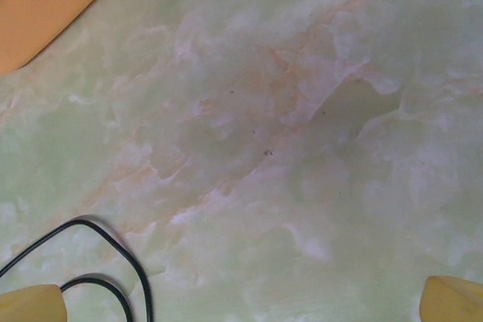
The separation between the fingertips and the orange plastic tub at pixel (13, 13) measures 20.5 cm.
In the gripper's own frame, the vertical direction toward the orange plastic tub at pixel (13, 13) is up.
